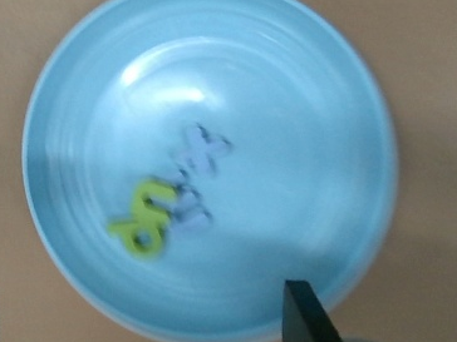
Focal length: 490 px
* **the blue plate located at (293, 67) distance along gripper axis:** 11 centimeters
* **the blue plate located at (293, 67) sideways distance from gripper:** 8 centimeters right
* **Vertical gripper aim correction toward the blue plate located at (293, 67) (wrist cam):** Up
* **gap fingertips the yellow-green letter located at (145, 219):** 12 centimeters
